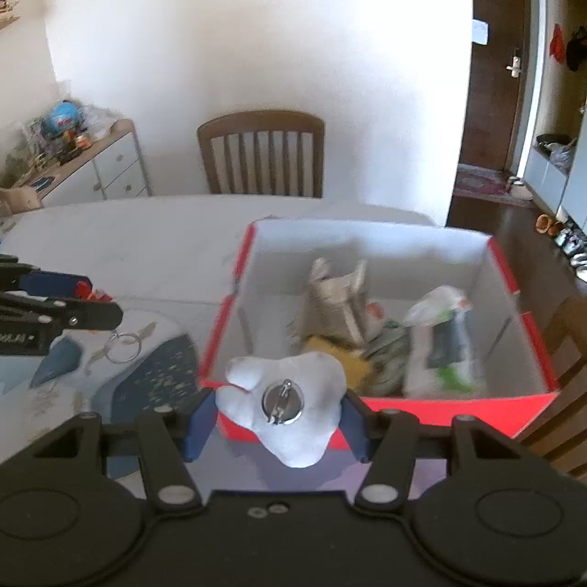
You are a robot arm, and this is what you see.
- Looking at the white plush badge at 286,407, how wide is it?
- Around 0.052 m, I'd say.
- Which is the more distant of the red box at 448,408 and the white plush badge at 286,407?
- The red box sits farther back.
- Estimate how far from the lens the blue patterned mat at 147,383 is.
- I'd estimate 0.368 m.
- How far apart are the white plush badge at 286,407 and the red box at 448,408 in real space, point to point?
- Just about 0.150 m.
